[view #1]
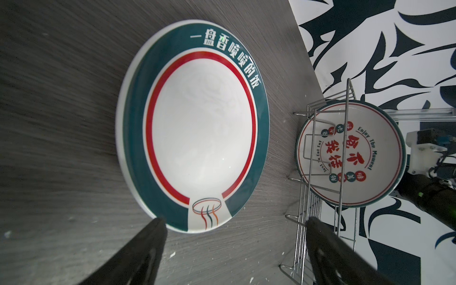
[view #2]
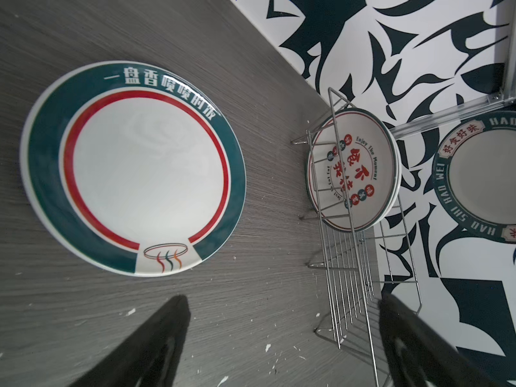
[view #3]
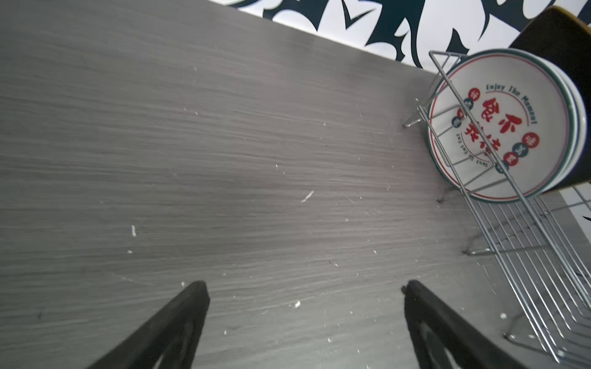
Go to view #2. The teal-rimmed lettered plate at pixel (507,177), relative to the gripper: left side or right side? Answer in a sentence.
Relative to my fingers, the teal-rimmed lettered plate at pixel (507,177) is on my right.
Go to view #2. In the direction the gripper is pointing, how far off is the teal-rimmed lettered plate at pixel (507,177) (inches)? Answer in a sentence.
The fingertips would come level with the teal-rimmed lettered plate at pixel (507,177) after a forward move of 9.8 inches.
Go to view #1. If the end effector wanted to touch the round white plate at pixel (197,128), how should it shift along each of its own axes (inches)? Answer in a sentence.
To bring the fingertips to the round white plate at pixel (197,128), the gripper must move 1.5 inches to the left, 0.7 inches up and 3.8 inches forward.
